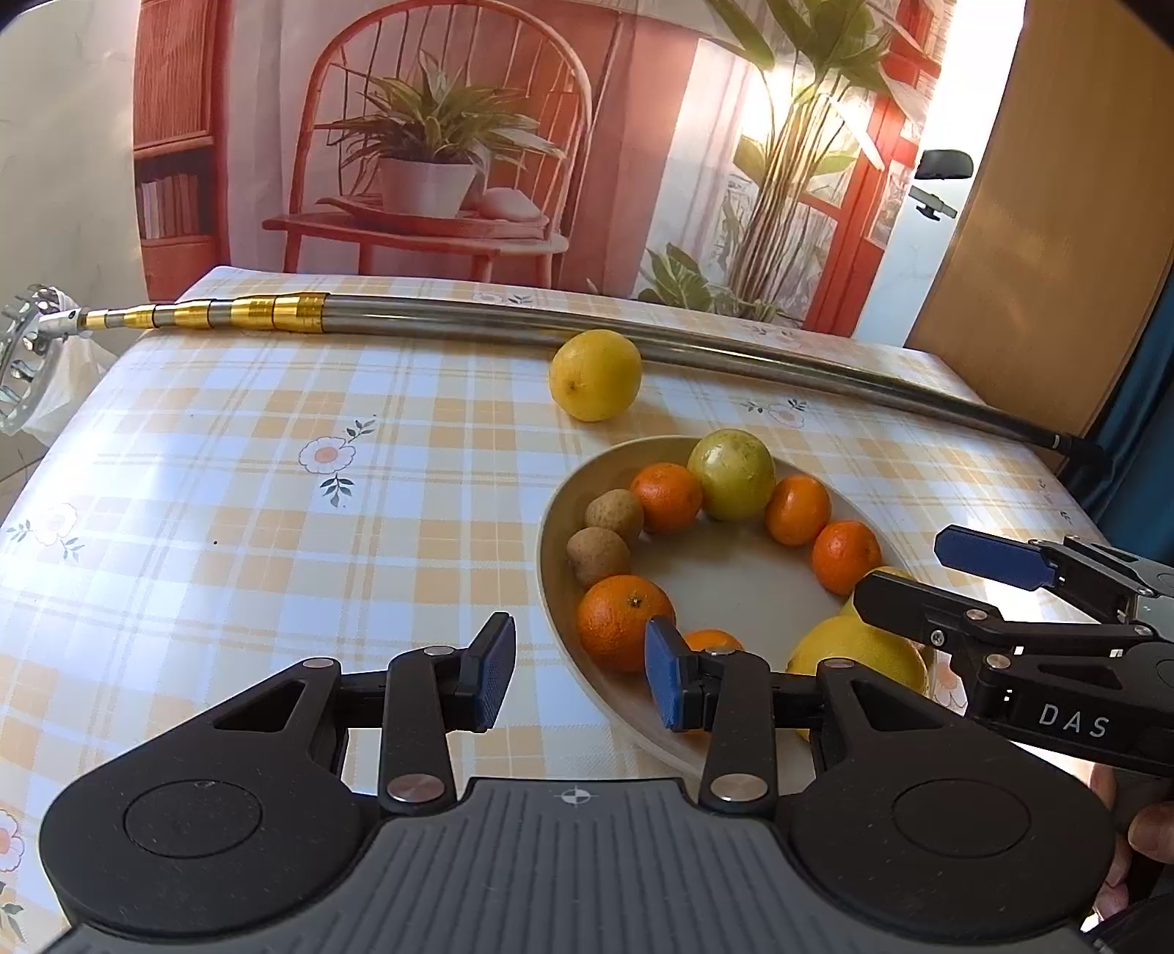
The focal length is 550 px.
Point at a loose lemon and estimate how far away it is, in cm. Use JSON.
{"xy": [595, 375], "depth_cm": 30.6}
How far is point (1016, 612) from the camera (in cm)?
28.0
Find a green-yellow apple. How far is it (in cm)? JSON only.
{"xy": [731, 475], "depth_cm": 26.1}
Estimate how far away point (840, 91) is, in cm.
55.4
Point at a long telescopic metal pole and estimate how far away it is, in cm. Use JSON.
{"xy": [514, 323], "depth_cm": 37.6}
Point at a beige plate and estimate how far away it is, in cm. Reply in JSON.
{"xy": [558, 514], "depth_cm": 23.7}
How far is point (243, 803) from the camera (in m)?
0.050
